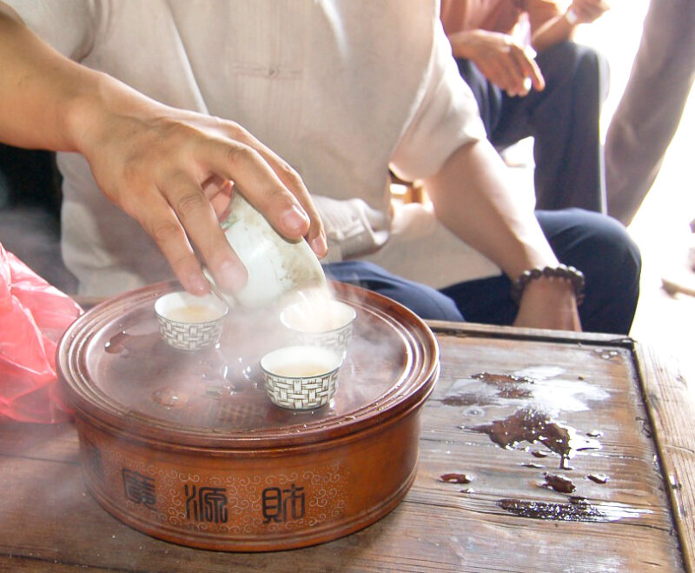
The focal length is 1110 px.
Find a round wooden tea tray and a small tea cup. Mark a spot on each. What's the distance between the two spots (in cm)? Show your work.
Round wooden tea tray: at (234, 433), depth ≈ 73.5 cm
Small tea cup: at (301, 376), depth ≈ 78.0 cm
Difference across the image ≈ 5.4 cm
Depth difference = 78.0 − 73.5 = 4.5 cm
Straight-line distance = √(difference across the image² + depth difference²) = √(5.4² + 4.5²) = 7.0 cm
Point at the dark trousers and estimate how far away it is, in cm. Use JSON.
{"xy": [492, 295], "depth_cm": 124.1}
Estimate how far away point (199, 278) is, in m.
0.789
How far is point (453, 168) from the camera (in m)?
1.223
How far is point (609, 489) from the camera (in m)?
0.813
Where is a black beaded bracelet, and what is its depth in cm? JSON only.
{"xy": [550, 274], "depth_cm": 114.2}
